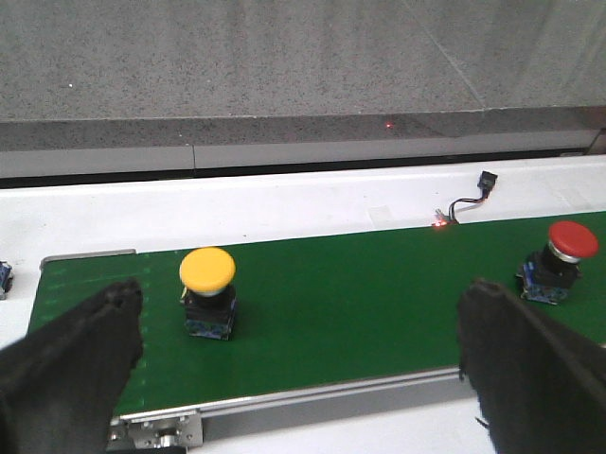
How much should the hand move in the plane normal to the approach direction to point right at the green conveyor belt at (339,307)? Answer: You'd move 3.5 cm to the right and 15.1 cm down.
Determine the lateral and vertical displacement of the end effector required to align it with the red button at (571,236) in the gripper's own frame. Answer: In the tool frame, pointing the fingers straight at the red button at (571,236) calls for a shift of 22.8 cm to the right and 8.9 cm down.
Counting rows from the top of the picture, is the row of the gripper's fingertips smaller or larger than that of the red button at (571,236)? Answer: The row number is larger for the gripper's fingertips.
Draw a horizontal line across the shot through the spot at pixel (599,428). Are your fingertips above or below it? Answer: The fingertips appear above the spot at pixel (599,428) in the shot.
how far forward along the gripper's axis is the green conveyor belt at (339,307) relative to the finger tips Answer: 25.1 cm along the approach axis.
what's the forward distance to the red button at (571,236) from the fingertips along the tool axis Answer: 26.1 cm more.
